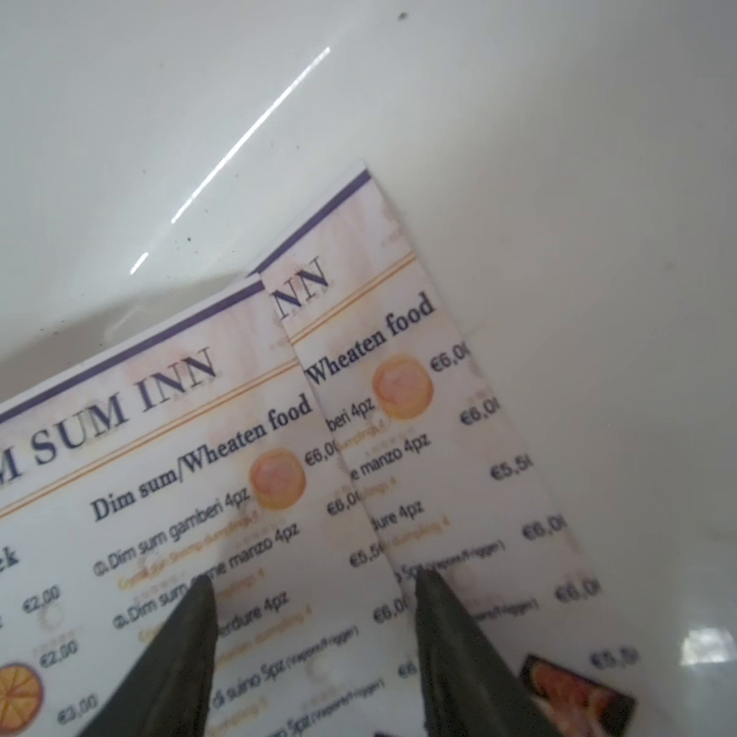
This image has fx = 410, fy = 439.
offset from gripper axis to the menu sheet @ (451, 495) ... Right: 0.03 metres, then up: 0.02 metres
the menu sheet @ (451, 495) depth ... 0.09 metres
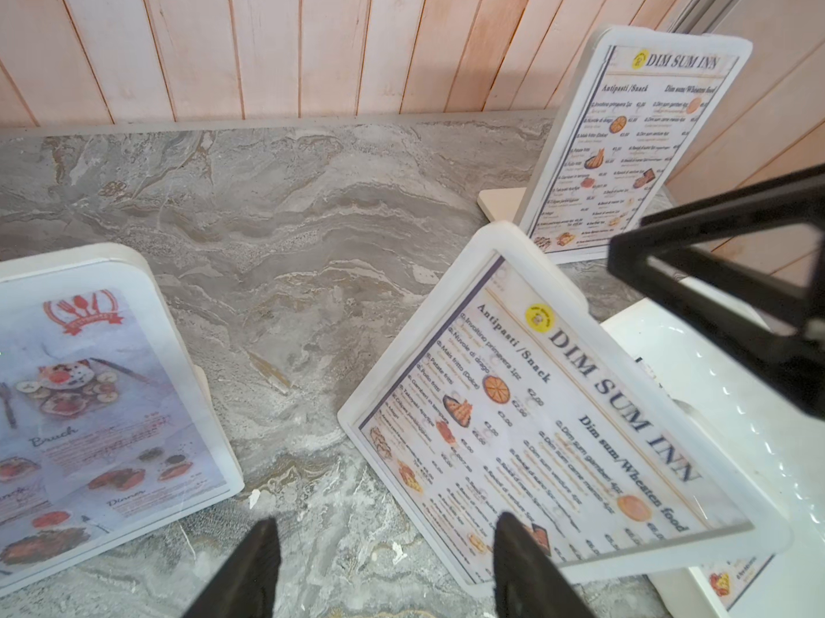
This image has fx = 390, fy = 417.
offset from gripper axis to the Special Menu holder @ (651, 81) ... Right: 0.22 metres, then up: 0.10 metres
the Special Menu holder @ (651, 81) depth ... 0.31 metres
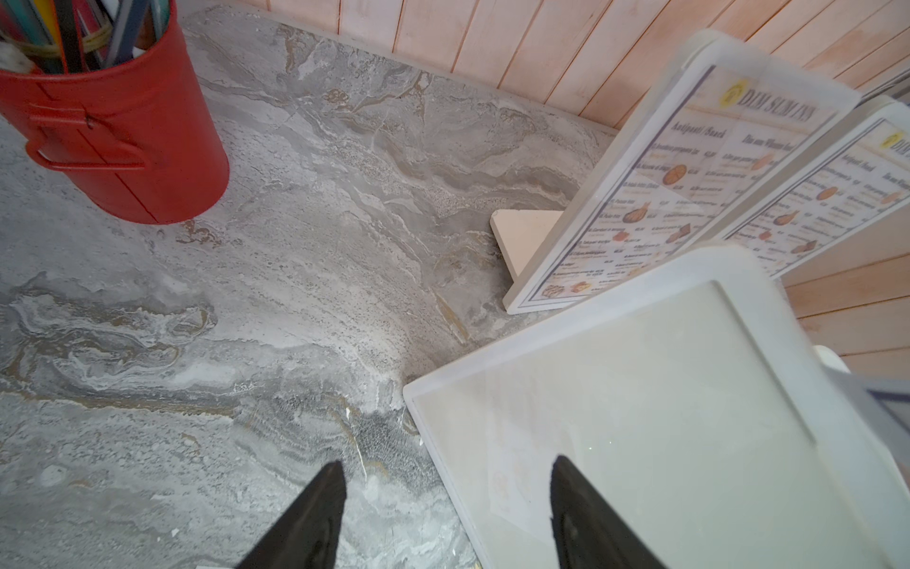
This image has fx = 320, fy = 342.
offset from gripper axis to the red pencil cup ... Left: 0.16 metres, then up: 0.08 metres
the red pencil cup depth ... 0.16 metres
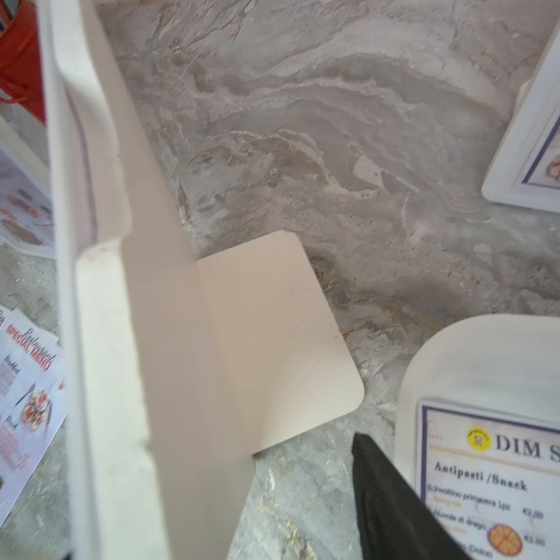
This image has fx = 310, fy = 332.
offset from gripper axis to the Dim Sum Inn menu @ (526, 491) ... Right: 0.15 metres, then down: 0.10 metres
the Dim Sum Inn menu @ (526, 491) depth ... 0.18 metres
